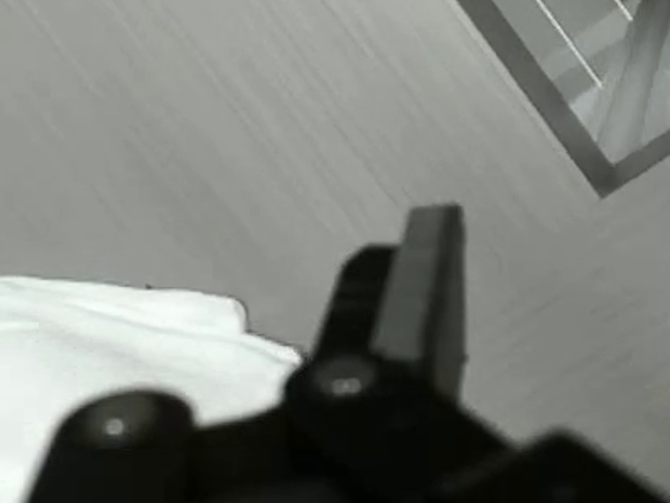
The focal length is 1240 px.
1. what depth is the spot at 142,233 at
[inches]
approx. 20.1 in
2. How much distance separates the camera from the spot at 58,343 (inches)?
approx. 21.0 in
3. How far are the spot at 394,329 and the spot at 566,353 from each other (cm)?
approx. 34.8 cm
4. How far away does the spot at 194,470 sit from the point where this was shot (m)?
approx. 0.110 m
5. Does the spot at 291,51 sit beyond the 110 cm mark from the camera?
no
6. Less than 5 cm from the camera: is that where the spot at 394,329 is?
no
